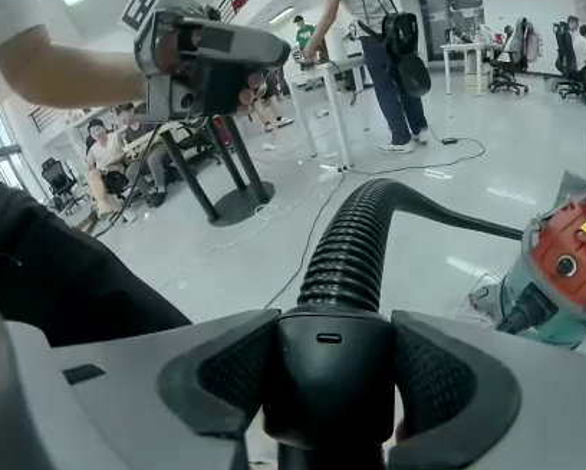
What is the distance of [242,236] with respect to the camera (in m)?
1.376

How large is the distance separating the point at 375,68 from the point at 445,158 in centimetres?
81.5

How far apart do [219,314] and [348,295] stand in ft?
3.328

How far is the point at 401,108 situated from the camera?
128.0 centimetres

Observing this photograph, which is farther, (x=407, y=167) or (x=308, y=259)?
(x=407, y=167)

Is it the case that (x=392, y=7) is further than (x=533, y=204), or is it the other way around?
(x=392, y=7)

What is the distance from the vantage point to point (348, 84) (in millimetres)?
4752

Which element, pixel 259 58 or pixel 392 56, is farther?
pixel 392 56

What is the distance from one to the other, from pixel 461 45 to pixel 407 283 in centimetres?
348.8

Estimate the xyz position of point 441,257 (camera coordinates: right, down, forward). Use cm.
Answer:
(60.1, 11.2, 76.5)

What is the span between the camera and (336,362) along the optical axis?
77 mm

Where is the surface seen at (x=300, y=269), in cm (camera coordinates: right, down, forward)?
(3.4, 16.0, 101.1)

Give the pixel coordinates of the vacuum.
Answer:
(585, 249)

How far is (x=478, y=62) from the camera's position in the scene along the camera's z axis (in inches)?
68.47

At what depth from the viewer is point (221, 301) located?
1036 mm

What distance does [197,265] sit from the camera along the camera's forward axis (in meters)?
1.316

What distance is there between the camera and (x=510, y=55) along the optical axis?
1461mm

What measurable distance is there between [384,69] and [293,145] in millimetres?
1427

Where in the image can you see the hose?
(346, 237)
